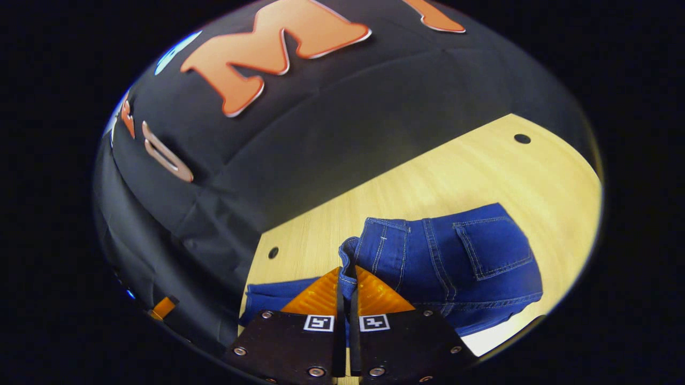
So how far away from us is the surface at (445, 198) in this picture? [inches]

roughly 12.4 inches

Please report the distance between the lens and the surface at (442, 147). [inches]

roughly 16.6 inches

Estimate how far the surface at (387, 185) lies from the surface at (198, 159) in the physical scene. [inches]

roughly 21.6 inches

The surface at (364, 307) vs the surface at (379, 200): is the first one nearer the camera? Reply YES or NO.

YES

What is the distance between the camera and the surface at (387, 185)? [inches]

roughly 17.8 inches

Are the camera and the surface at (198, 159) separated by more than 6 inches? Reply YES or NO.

YES

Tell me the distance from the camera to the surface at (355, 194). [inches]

roughly 19.8 inches

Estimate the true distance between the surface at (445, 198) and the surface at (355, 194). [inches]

roughly 10.2 inches

